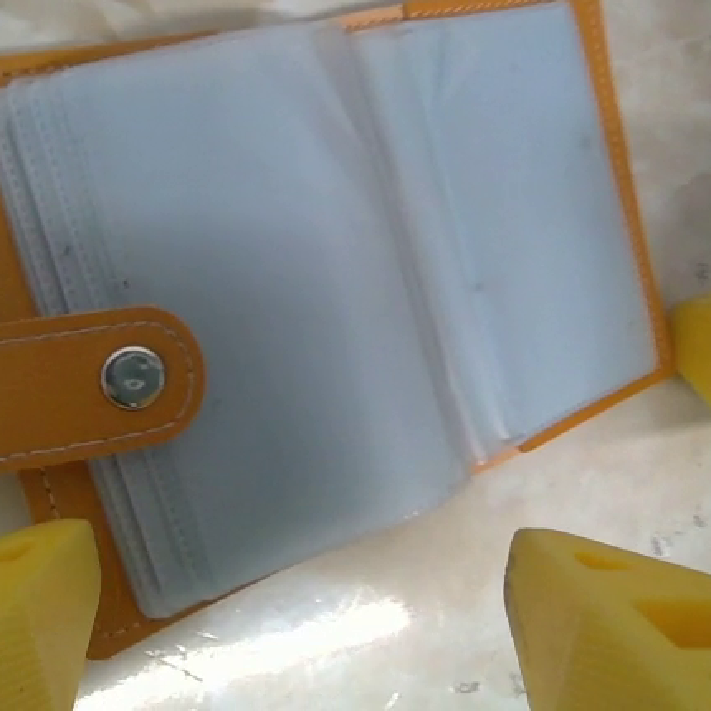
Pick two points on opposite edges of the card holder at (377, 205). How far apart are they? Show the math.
Actual size ≈ 9.5 cm
Edge pixels: (242, 34), (392, 522)
Size in the image = √((392 − 242)² + (522 − 34)²) = 511 px
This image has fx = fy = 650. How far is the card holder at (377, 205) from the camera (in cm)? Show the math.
Distance from the camera = focal length × actual size ÷ size in the image = 650 × 9.5 ÷ 511 = 12.1 cm
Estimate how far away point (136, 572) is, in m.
0.11
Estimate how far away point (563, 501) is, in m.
0.16
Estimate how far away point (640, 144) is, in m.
0.18
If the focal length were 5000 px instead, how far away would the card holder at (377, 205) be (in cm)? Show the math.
Distance from the camera = focal length × actual size ÷ size in the image = 5000 × 9.5 ÷ 511 = 93.0 cm
